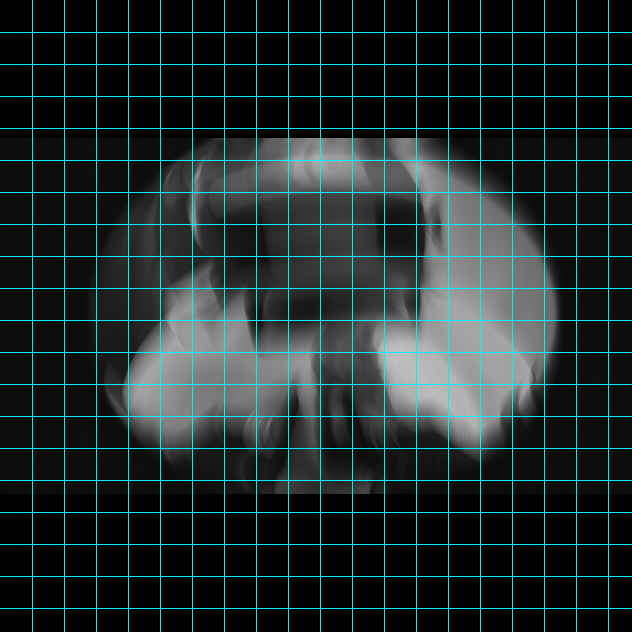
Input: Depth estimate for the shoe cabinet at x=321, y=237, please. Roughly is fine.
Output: 39 centimeters.
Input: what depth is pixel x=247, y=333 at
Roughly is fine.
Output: 32 centimeters.
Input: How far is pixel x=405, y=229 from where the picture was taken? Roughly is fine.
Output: 24 centimeters.
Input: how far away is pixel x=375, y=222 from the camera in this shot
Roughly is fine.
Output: 36 centimeters.
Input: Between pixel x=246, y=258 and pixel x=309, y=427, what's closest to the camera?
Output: Pixel x=309, y=427.
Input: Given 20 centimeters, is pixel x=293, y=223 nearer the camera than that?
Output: No.
